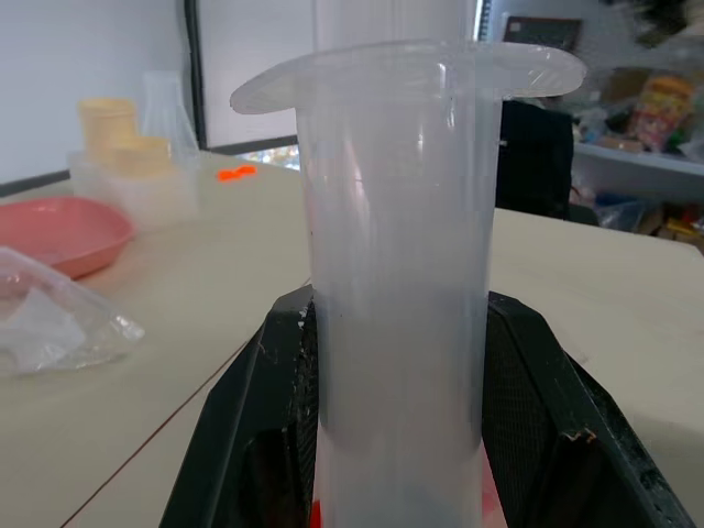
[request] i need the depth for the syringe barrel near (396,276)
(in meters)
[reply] 0.075
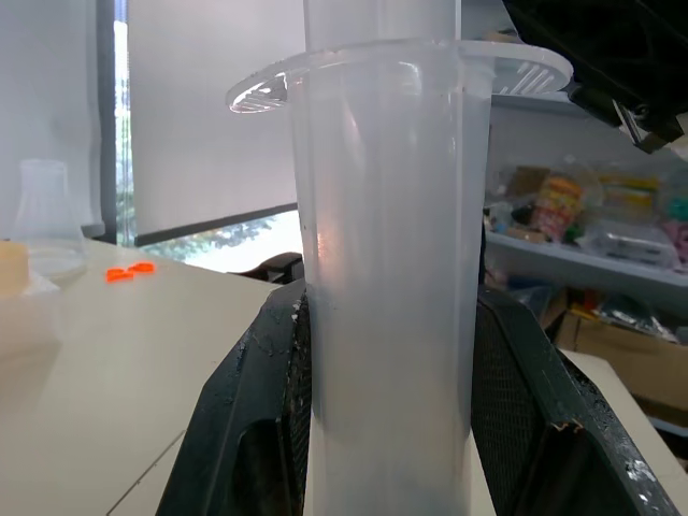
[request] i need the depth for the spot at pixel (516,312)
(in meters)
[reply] 0.075
